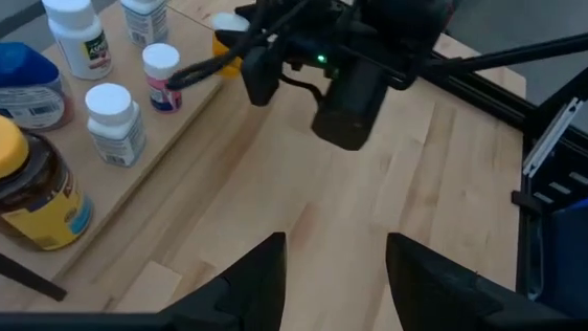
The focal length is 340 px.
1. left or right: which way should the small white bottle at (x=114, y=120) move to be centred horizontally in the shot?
right
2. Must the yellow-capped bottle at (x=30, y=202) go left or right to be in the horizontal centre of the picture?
right
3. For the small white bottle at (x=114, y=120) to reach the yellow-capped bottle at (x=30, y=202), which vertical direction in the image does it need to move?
down
